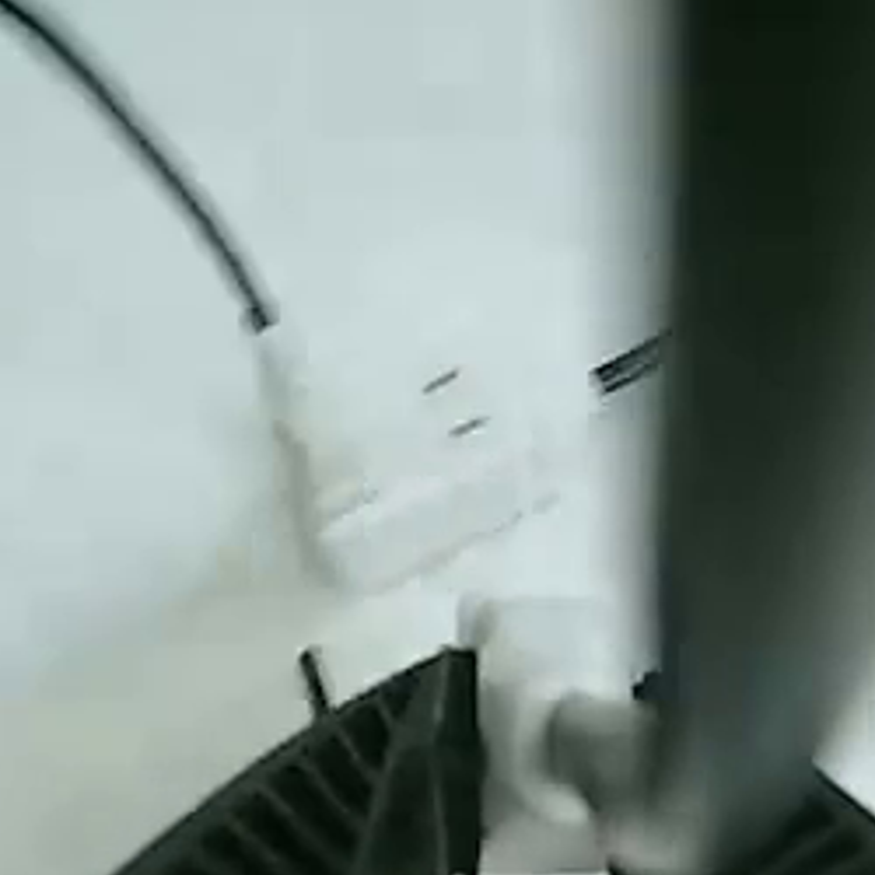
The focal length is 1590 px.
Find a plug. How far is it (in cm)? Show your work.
Location: (414, 467)
Endpoints: (281, 450), (549, 503)
Size in the image = sqrt((549 - 281)^2 + (503 - 450)^2) = 273 px
Actual size ≈ 5.1 cm
Depth = focal length * actual size / size in the image = 1590 * 5.1 / 273 = 29.7 cm
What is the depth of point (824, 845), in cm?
10.7
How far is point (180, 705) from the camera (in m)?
0.273
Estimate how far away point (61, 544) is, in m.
0.297
